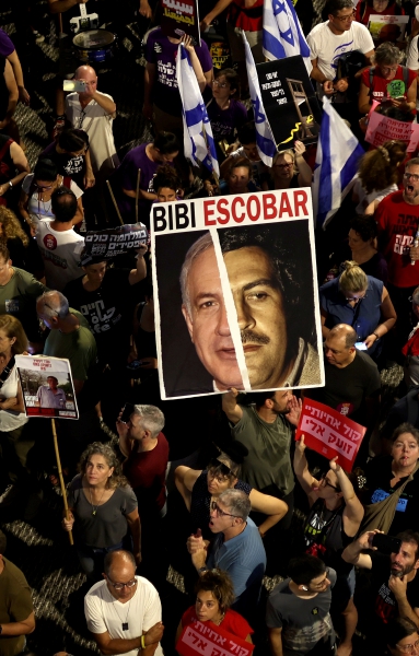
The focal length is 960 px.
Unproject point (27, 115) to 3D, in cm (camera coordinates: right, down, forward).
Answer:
(-201, -236, 1069)

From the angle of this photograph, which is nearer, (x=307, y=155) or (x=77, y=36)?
(x=307, y=155)

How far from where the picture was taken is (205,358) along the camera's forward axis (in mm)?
5684

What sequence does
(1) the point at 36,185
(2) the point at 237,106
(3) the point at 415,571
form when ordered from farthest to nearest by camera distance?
(2) the point at 237,106 > (1) the point at 36,185 > (3) the point at 415,571

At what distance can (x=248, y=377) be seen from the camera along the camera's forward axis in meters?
5.73

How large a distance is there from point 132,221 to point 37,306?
221 centimetres

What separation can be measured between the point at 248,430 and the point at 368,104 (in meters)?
4.50

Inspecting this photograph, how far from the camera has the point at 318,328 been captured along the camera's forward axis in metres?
5.68

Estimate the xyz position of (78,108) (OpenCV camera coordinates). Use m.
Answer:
(-1.17, -1.96, 8.61)

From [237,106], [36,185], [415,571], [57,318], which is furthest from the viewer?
[237,106]

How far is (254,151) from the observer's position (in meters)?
8.59

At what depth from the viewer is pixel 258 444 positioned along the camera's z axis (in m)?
6.10

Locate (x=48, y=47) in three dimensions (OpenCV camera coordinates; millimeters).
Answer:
(-1917, -3345, 11484)

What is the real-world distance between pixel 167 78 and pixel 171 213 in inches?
159

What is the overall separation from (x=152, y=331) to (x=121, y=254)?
0.60 metres

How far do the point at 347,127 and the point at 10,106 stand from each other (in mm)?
3465

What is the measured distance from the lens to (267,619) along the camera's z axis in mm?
5371

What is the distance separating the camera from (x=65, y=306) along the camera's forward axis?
640 centimetres

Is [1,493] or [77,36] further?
[77,36]

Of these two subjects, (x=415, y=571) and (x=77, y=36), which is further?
(x=77, y=36)

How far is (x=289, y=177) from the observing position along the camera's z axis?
8109 mm

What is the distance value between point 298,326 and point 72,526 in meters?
1.91

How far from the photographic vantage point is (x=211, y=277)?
5.68 metres
